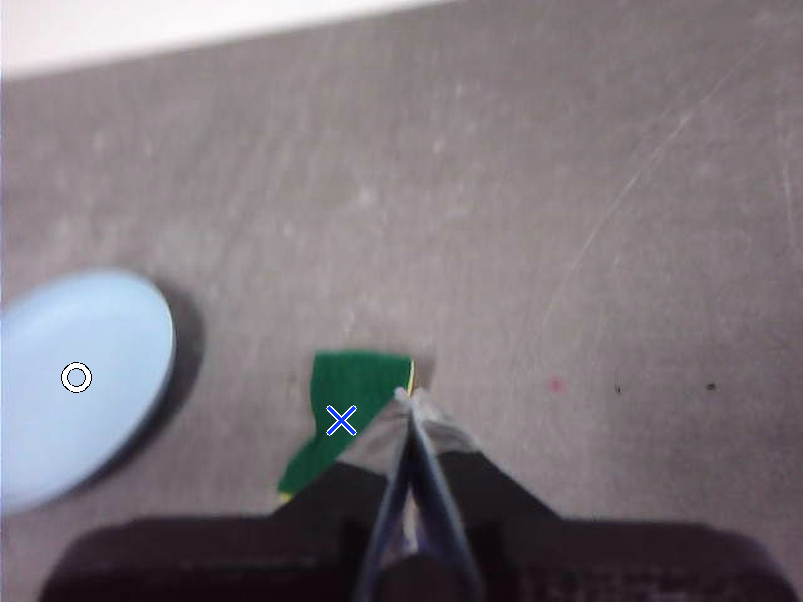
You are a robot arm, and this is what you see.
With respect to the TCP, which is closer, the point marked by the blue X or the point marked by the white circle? point marked by the blue X
